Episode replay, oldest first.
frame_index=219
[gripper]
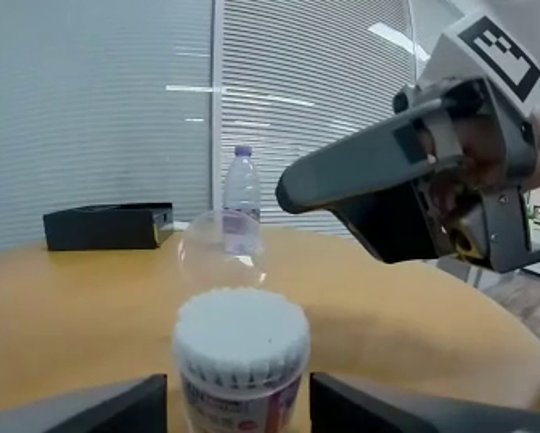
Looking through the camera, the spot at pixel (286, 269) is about 0.377 metres away.
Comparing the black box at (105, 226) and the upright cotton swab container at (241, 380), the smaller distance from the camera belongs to the upright cotton swab container.
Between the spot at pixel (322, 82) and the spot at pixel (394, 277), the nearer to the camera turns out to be the spot at pixel (394, 277).
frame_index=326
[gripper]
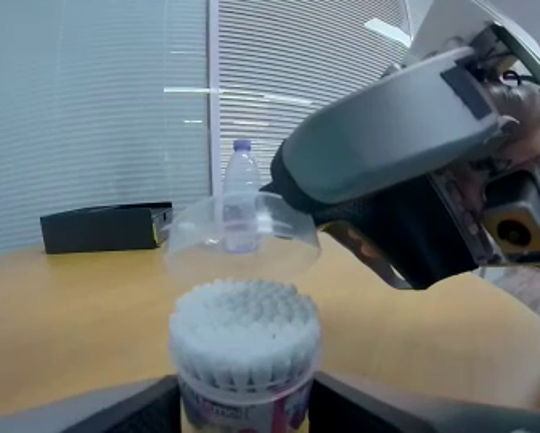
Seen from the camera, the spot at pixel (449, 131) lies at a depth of 0.065 metres.
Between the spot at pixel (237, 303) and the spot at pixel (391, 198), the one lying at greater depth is the spot at pixel (391, 198).
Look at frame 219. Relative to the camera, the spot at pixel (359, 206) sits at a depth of 0.169 metres.
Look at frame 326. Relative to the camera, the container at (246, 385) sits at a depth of 0.054 metres.
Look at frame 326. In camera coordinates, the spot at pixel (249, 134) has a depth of 0.920 metres.
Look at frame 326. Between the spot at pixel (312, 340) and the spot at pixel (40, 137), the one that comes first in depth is the spot at pixel (312, 340).
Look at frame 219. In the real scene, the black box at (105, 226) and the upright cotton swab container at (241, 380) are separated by 0.485 metres, point to point.
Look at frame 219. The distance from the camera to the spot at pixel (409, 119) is 0.116 metres.
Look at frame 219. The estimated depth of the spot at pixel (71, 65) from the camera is 0.622 metres.
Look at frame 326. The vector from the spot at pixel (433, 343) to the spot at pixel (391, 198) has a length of 0.147 metres.
